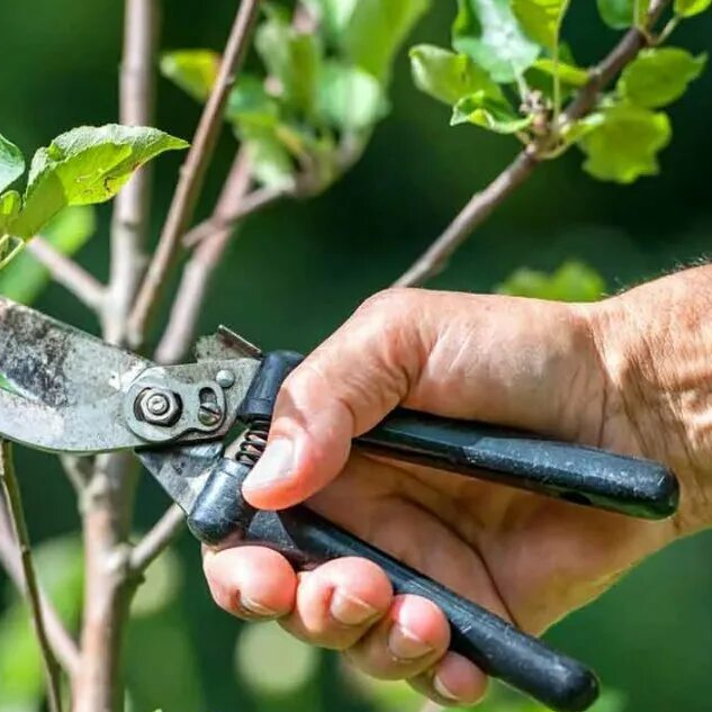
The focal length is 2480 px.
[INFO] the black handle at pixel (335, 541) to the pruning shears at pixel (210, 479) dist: 0.038 meters
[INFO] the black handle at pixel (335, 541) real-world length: 0.118 meters
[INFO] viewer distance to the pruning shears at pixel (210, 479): 0.676 meters
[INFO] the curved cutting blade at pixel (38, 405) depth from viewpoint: 0.658 meters
